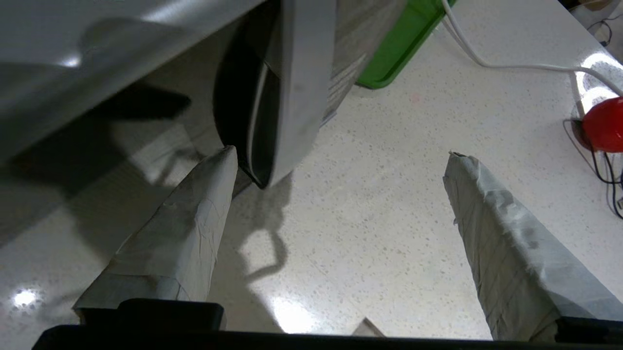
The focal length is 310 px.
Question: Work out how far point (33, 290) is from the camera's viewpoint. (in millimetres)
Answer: Roughly 275 mm from the viewpoint.

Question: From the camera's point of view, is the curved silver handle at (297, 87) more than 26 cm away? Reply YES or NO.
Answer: NO

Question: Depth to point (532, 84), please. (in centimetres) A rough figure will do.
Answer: Maybe 47 cm.

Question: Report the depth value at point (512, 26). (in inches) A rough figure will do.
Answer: About 19 in from the camera.

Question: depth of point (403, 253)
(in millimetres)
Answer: 367 mm from the camera.

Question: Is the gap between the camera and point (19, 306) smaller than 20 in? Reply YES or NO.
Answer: YES

